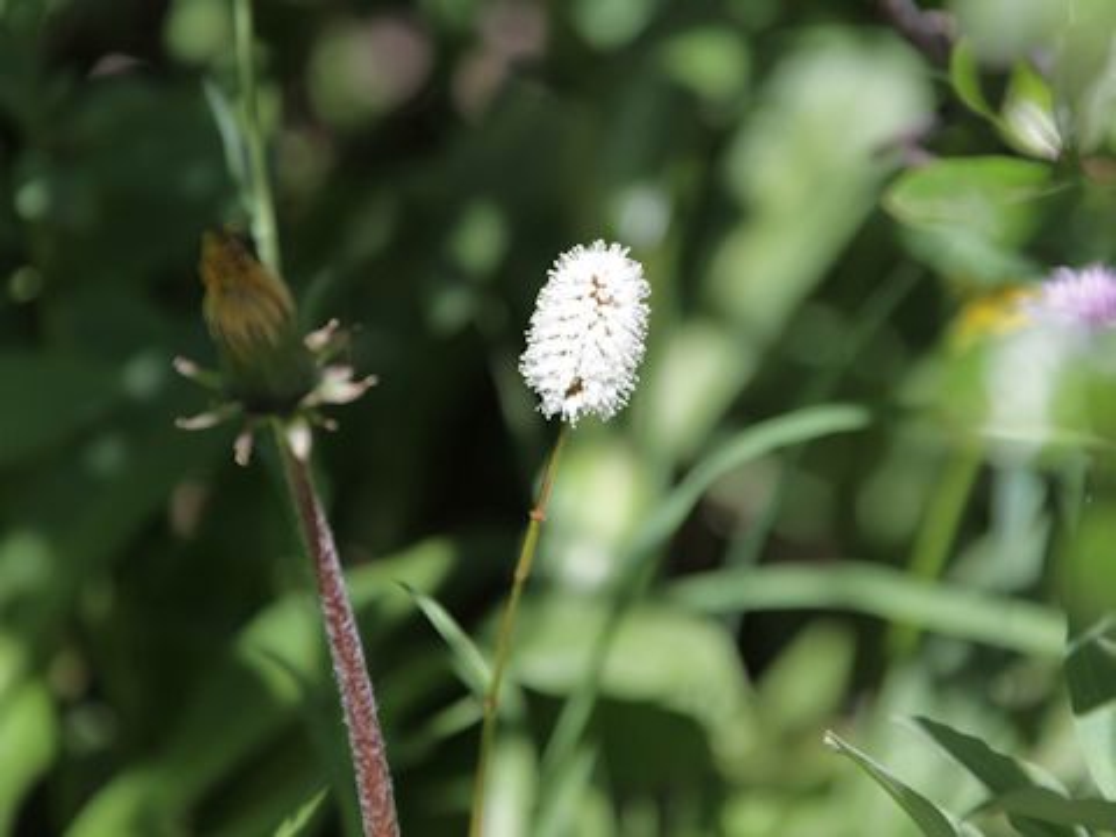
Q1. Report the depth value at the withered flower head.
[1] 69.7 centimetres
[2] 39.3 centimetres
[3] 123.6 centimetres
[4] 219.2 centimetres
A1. 2

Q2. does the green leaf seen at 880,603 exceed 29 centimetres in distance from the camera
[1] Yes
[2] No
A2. 1

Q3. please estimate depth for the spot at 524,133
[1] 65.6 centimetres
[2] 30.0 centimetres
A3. 1

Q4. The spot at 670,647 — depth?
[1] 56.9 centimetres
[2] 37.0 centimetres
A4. 1

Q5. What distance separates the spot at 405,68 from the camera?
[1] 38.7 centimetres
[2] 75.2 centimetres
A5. 2

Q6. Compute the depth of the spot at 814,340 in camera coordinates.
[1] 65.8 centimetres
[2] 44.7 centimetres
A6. 1

